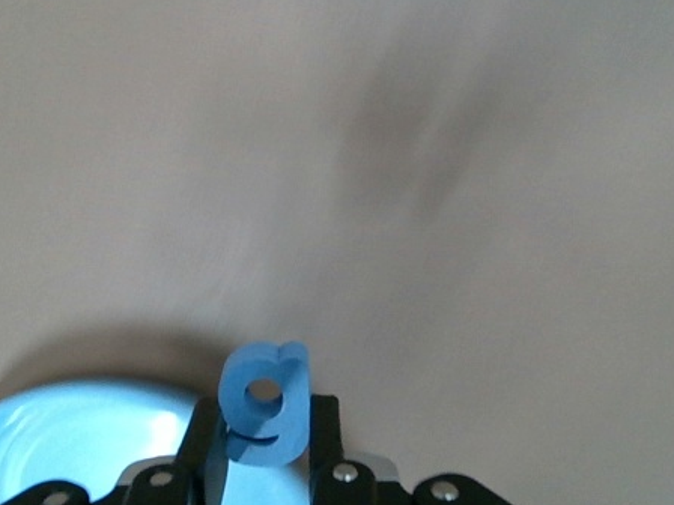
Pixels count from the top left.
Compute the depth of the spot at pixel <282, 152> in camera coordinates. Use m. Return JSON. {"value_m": 0.219}
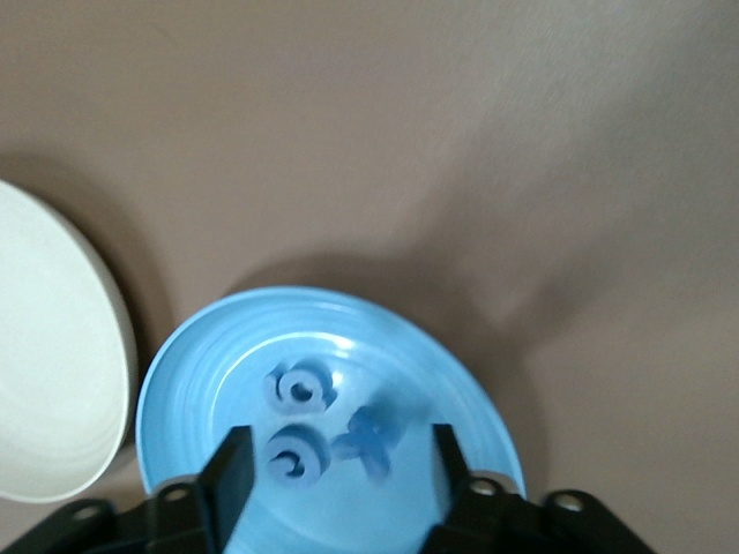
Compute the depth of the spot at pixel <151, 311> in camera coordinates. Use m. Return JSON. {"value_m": 0.257}
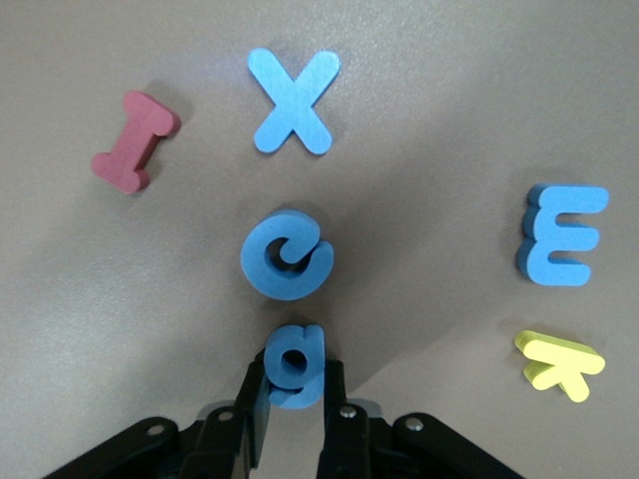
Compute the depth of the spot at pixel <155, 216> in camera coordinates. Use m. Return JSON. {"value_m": 0.141}
